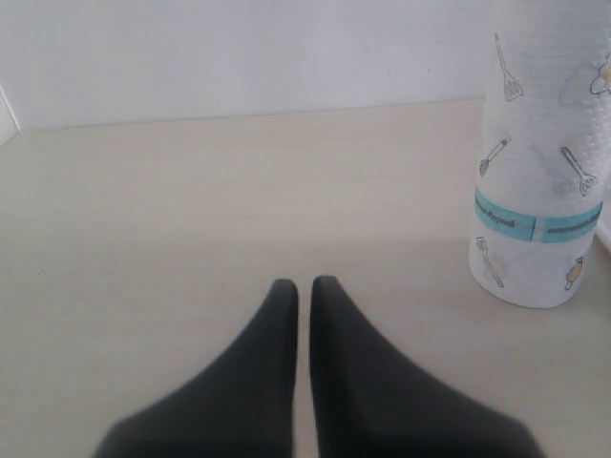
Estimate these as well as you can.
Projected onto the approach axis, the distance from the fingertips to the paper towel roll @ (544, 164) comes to 0.173 m.
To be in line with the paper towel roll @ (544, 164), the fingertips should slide 0.142 m right.
